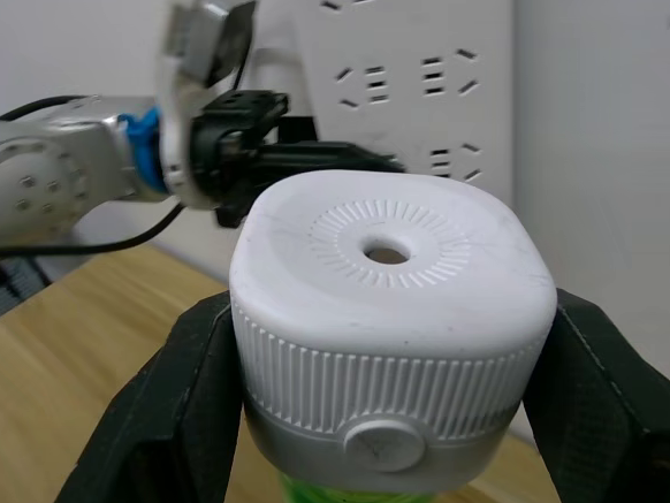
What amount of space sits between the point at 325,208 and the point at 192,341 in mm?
38

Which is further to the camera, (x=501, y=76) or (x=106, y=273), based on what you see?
(x=106, y=273)

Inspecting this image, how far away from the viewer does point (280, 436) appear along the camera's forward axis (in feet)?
0.255

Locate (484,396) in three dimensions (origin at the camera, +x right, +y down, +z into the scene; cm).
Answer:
(2.3, 2.2, 6.9)

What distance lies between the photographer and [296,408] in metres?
0.072

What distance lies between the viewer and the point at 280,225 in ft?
0.280

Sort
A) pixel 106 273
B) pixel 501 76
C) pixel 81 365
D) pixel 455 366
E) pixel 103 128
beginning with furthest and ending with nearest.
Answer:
1. pixel 106 273
2. pixel 81 365
3. pixel 103 128
4. pixel 501 76
5. pixel 455 366

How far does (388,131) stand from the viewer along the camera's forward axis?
0.225 meters

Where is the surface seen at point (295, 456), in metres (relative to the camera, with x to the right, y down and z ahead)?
(-0.007, 0.036, 0.079)

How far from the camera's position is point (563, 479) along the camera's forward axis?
74mm

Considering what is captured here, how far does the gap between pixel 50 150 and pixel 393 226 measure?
20.4 centimetres

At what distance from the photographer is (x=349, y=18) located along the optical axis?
198mm

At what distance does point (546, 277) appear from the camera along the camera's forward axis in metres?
0.075

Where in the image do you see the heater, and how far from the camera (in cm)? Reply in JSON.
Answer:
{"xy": [388, 286], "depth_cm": 7.2}

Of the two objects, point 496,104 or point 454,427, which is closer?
point 454,427

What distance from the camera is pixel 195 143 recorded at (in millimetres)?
216

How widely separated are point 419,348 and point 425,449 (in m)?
0.021

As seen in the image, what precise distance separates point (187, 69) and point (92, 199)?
9.4 cm
